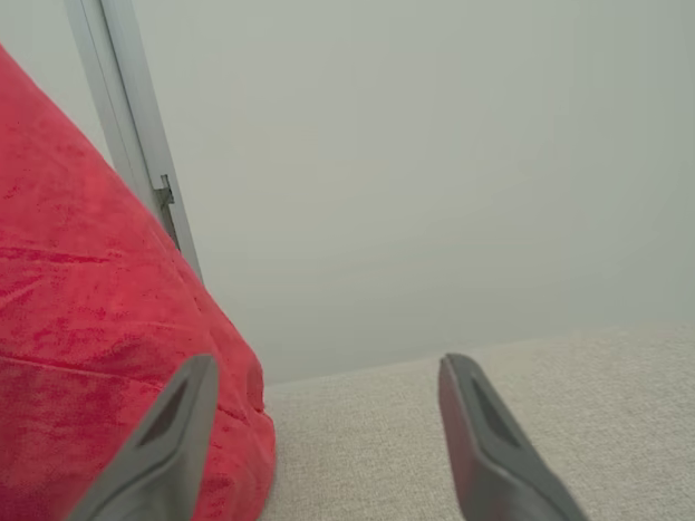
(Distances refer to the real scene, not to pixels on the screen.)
The distance separating the point at (619, 148) and the point at (638, 80) is roughly 7.6 cm.
A straight line from the metal post at (109, 42) to the point at (346, 341) would be 45.5 cm long.
Along the camera's viewing axis, the metal post at (109, 42) is 63.3 cm out.
The distance from the camera to the point at (638, 80) is 67.0 cm.
As far as I can tell, the point at (488, 175) is 68.8 cm from the camera.
From where the picture was taken, the point at (619, 148) is about 68.9 cm away.
The camera sees the point at (234, 129) at a depth of 65.8 cm.
The point at (488, 262) has a depth from the camera of 71.5 cm.
